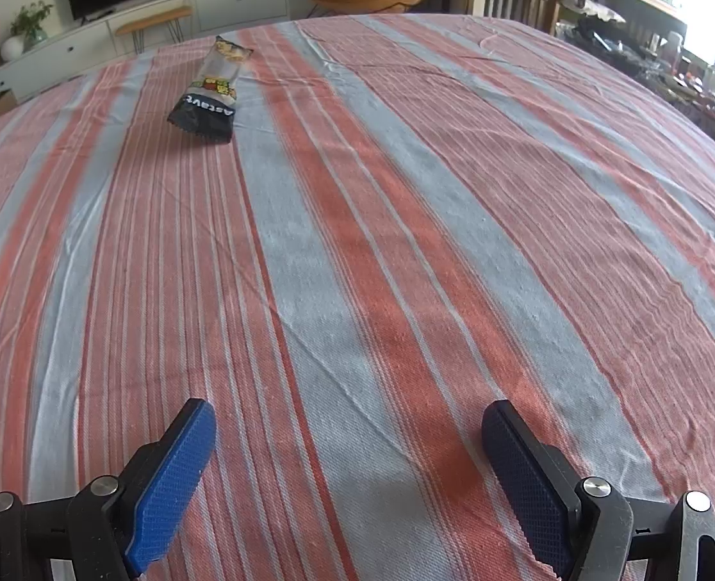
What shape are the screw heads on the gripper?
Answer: Round.
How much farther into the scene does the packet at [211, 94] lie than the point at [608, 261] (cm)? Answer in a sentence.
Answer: It's 7.7 cm farther away.
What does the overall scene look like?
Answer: A striped cloth in red and grey-blue covers a wide surface, with a single dark packet lying on it towards the back left. Two black gripper fingers with blue pads reach in from the bottom edge. Behind the cloth there is a white cabinet and a plant on the left, and a cluttered area on the right.
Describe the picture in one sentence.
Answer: A gripper with two blue-padded fingers is held over a red and grey-blue striped cloth, with a dark packet lying further back.
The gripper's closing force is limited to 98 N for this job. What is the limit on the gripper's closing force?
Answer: The closing force is limited to 98 N.
